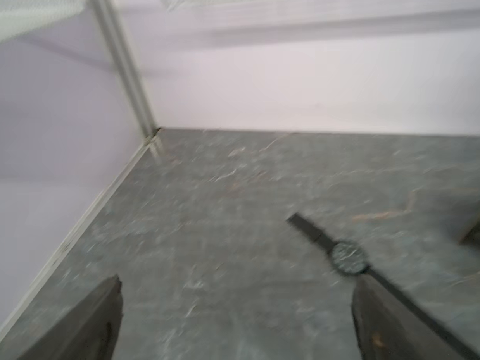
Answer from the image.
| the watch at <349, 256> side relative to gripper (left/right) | right |
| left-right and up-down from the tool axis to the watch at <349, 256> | 14.6 cm right / 17.4 cm down |
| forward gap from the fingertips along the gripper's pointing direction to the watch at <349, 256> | 16.7 cm |
